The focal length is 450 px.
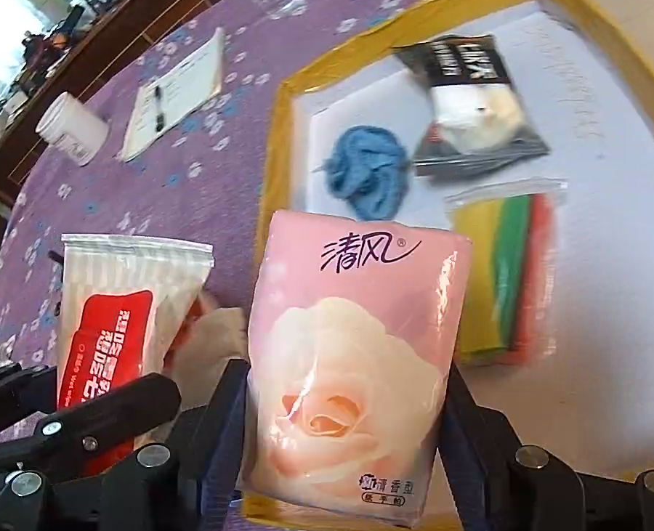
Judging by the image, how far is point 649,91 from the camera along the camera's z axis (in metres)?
0.167

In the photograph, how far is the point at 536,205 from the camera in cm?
19.3

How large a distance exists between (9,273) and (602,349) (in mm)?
839

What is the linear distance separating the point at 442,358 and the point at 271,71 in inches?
17.05

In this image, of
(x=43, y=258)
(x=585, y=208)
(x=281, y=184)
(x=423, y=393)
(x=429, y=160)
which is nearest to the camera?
(x=423, y=393)

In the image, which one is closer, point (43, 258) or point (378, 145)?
point (378, 145)

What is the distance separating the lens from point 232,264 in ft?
1.091

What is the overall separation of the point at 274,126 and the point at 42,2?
4.677ft

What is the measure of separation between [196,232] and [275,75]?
0.644 feet

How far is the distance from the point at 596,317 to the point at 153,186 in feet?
1.471

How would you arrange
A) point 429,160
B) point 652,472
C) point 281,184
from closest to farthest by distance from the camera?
1. point 652,472
2. point 429,160
3. point 281,184

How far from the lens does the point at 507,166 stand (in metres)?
0.229

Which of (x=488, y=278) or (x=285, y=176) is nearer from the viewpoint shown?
(x=488, y=278)

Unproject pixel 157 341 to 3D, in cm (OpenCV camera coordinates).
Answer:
(-6.5, 2.9, 16.0)

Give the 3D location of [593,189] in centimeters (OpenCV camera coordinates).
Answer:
(13.4, -3.8, 19.4)

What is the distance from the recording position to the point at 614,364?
0.156m

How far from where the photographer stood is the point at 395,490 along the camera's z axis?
96 millimetres

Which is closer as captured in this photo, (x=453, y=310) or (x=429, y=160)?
(x=453, y=310)

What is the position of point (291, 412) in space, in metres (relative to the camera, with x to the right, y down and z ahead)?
(-0.009, 0.035, 0.101)

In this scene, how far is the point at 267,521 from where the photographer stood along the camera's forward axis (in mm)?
171

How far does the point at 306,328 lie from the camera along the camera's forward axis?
10.6 centimetres

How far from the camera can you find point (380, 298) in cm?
10.5

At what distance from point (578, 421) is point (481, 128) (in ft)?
0.491
